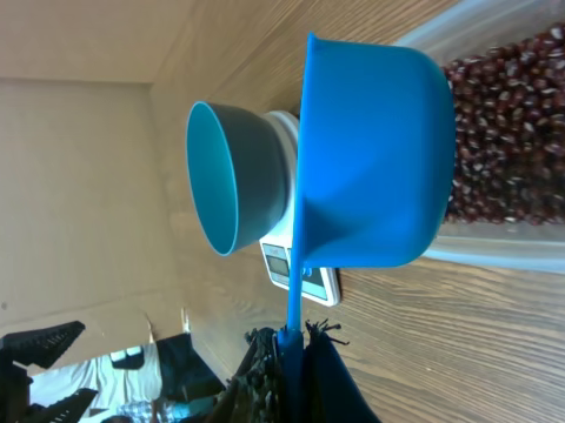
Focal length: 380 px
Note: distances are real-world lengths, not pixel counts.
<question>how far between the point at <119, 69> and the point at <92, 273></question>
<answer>56.9 cm</answer>
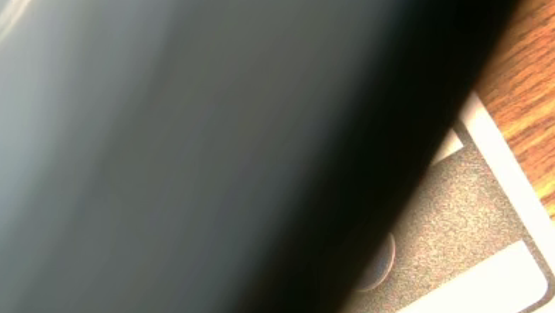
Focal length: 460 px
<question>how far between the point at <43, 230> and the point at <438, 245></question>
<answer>9.5 cm</answer>
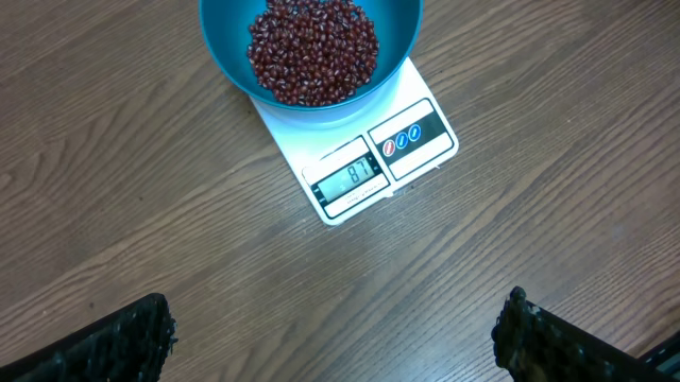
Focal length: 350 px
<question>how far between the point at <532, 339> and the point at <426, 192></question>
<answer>26.9 cm</answer>
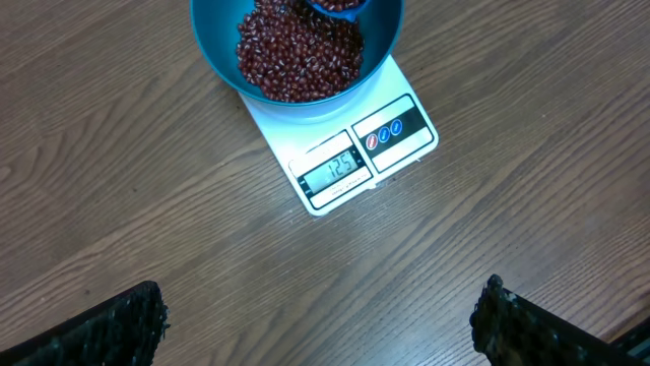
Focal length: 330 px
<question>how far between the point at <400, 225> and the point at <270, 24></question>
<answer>23.4 cm</answer>
